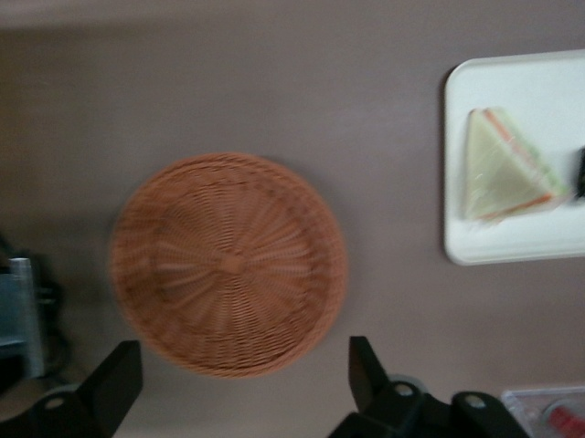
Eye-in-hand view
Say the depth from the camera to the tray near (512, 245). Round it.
Around 49 centimetres
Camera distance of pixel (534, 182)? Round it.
Around 48 centimetres
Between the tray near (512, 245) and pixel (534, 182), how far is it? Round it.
Around 9 centimetres
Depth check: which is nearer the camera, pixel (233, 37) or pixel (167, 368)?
Pixel (233, 37)
